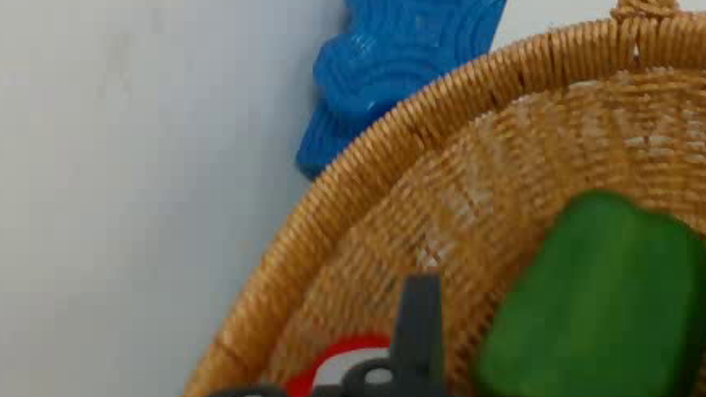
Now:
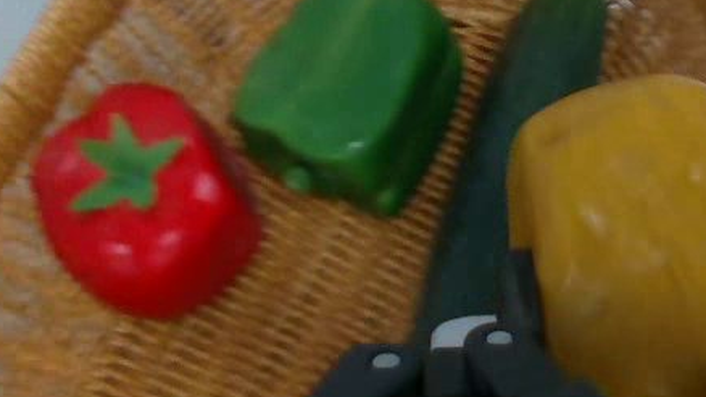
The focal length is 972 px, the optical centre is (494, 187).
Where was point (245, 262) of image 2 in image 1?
out of view
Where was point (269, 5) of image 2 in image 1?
[484, 219]
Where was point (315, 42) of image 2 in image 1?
[571, 291]
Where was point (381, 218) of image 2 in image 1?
out of view
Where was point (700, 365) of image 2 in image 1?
out of view
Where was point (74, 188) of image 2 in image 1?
out of view
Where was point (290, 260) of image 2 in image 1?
out of view
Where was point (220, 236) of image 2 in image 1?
out of view
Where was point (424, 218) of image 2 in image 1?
out of view
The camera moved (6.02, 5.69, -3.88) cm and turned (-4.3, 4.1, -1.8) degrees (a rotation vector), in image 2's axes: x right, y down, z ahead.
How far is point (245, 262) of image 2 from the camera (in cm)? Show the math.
Match in image 1: out of view, so can't triangulate
Depth by eye ~ 35.2 cm
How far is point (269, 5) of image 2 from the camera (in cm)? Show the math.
Match in image 1: (484, 219)
Lens distortion: small
Corrected for the turn = (484, 219) rotated by (4.3, -4.1, 1.8) degrees = (414, 145)
Shift in x = 414 - 269 = 145 px
Pixels from centre = 414 - 494 = -80 px
Depth = (focal length * move right - pixels from centre * move ahead) / shift = (972 * 6.02 - (-80) * (-3.88)) / 145 = (5851.44 - 310.4) / 145 = 5541.04 / 145 = 38.2 cm
